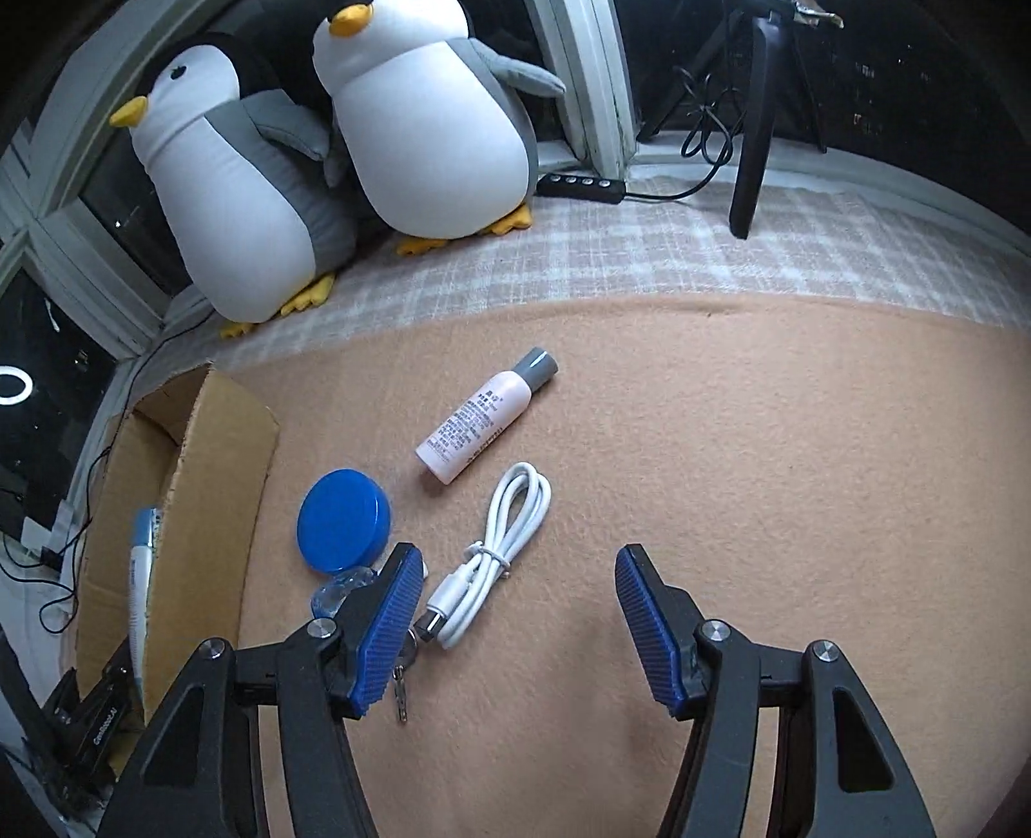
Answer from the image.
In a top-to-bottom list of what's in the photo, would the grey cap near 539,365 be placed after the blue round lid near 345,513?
no
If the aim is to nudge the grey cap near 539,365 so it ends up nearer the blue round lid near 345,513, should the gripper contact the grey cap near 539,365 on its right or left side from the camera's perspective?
right
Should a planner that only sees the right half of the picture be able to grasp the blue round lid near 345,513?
no
